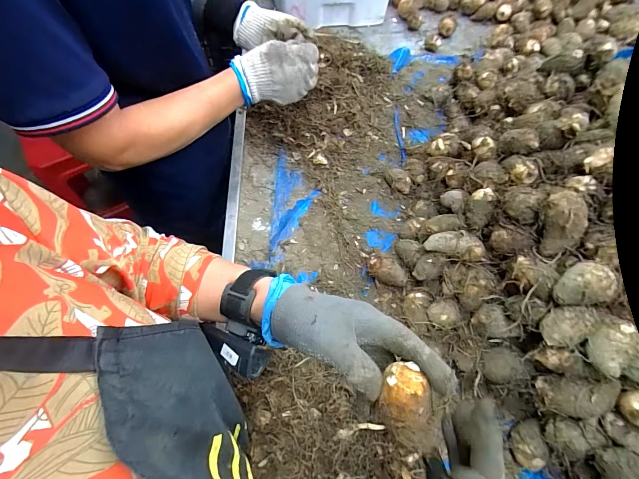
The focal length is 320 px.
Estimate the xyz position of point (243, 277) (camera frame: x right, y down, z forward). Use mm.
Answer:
(-75, 37, 317)

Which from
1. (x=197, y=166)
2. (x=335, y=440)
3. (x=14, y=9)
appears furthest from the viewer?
(x=197, y=166)

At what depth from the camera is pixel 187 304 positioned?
32.7 cm

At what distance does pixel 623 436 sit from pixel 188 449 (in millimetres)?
449

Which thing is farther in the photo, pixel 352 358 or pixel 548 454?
pixel 548 454

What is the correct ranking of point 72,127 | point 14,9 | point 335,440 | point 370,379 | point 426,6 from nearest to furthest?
point 370,379 → point 14,9 → point 72,127 → point 335,440 → point 426,6

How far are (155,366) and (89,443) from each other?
0.053 metres

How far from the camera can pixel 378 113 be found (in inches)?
27.75

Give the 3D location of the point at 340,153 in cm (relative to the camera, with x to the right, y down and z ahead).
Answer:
(4.2, -17.5, 65.0)

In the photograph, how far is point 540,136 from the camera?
468 millimetres

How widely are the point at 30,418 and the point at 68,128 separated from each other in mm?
307

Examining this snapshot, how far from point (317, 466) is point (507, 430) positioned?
0.858 ft

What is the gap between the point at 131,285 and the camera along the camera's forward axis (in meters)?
0.284

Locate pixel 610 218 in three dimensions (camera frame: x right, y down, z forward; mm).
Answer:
(346, -25, 384)

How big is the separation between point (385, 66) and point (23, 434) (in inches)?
33.24

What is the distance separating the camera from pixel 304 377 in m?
0.428

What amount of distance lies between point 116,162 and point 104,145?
29 millimetres

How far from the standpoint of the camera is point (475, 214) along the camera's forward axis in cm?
46.5

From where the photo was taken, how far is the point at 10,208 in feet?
0.636

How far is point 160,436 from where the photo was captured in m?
0.208

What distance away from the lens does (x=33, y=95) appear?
0.314m

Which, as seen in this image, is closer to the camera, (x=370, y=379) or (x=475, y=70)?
(x=370, y=379)
